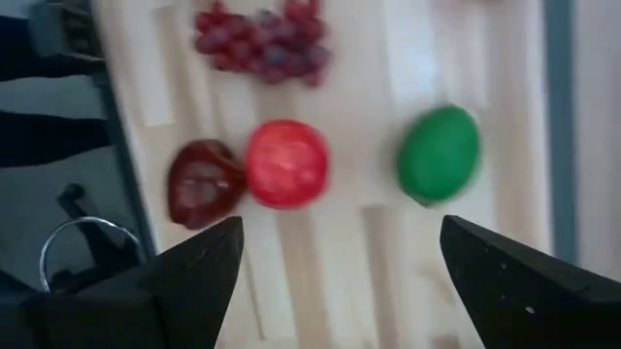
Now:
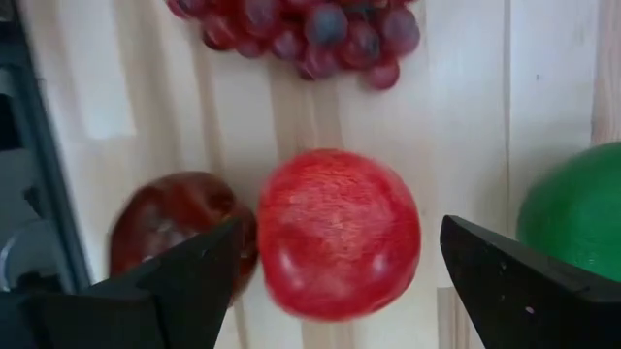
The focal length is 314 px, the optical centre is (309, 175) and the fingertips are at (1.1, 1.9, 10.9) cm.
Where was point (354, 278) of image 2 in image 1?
[294, 182]
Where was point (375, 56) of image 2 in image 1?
[305, 69]
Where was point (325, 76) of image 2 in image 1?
[280, 81]
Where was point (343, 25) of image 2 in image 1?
[284, 54]
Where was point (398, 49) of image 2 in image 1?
[317, 64]
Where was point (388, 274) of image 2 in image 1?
[312, 181]
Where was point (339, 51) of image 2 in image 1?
[283, 67]
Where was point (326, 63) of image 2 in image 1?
[277, 74]
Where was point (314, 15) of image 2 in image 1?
[268, 50]
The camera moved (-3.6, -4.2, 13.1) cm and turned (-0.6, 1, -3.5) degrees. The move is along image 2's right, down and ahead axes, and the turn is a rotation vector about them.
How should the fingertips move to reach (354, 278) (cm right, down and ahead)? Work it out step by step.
Match in image 1: (294, 182)
Lens distortion: small
Without the rotation = (294, 182) rotated by (0.6, -1, 3.5) degrees = (288, 178)
Shift in y = 178 - 278 = -100 px
Pixels from centre = 178 - 175 = 3 px
Depth = (focal length * move down - pixels from centre * move ahead) / shift = (314 * (-4.2) - 3 * 13.1) / (-100) = (-1318.8 - 39.3) / (-100) = -1358.1 / (-100) = 13.6 cm
Right of the camera = (x - centre x) * depth / focal length = (354 - 309) * 13.6 / 314 = 1.9 cm
Down from the camera = (y - centre y) * depth / focal length = (278 - 175) * 13.6 / 314 = 4.5 cm
From the fingertips = (right, down, depth) - fingertips = (1.9, 4.5, 13.6) - (1.1, 1.9, 10.9) = (0.8, 2.6, 2.7) cm
Would closing now pinch that exact spot? no
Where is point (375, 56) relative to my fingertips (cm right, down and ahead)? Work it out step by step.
Match in image 1: (305, 69)
Lens distortion: small
Without the rotation = (305, 69) rotated by (0.6, -1, 3.5) degrees = (306, 65)
Shift in x = 306 - 375 = -69 px
Pixels from centre = 306 - 309 = -3 px
Depth = (focal length * move right - pixels from centre * move ahead) / shift = (314 * (-3.6) - (-3) * 13.1) / (-69) = (-1130.4 - (-39.3)) / (-69) = -1091.1 / (-69) = 15.8 cm
Right of the camera = (x - centre x) * depth / focal length = (375 - 309) * 15.8 / 314 = 3.3 cm
Down from the camera = (y - centre y) * depth / focal length = (56 - 175) * 15.8 / 314 = -6.0 cm
From the fingertips = (right, down, depth) - fingertips = (3.3, -6.0, 15.8) - (1.1, 1.9, 10.9) = (2.2, -7.9, 4.9) cm
Would closing now pinch that exact spot? no
